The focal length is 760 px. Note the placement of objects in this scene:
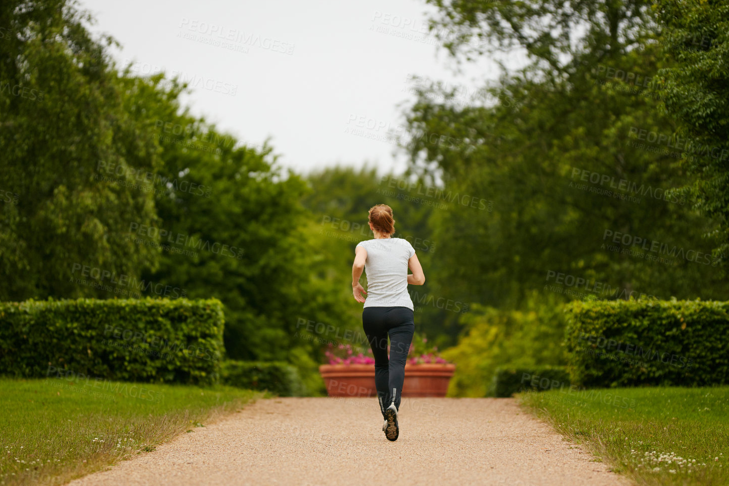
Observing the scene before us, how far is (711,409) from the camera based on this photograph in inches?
374

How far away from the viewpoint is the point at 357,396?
1485cm

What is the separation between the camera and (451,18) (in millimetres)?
19984

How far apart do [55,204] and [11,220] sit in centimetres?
91

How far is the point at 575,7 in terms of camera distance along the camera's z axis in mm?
19094

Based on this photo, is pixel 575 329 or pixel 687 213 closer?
pixel 575 329

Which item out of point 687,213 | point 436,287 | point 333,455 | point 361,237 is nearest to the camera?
point 333,455

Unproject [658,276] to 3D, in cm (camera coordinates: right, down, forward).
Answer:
(711, 82, 1819)

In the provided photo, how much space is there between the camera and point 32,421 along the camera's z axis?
8752mm

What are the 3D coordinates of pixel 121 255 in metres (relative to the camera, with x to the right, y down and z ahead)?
(-5.13, 0.27, 16.10)

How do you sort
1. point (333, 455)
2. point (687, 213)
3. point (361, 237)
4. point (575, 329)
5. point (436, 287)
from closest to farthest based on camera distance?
point (333, 455)
point (575, 329)
point (687, 213)
point (436, 287)
point (361, 237)

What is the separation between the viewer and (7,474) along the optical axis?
5.49 metres

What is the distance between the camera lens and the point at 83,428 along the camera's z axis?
806cm

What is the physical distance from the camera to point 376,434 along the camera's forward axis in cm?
784

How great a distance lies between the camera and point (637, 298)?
19455mm

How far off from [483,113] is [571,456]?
53.6 feet

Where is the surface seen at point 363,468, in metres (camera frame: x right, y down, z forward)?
(-0.01, 1.68, 5.66)

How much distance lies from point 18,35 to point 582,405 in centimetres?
1321

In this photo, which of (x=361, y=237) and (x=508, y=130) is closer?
(x=508, y=130)

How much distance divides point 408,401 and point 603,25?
1267cm

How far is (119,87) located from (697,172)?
12.5 metres

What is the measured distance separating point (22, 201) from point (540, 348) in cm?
2220
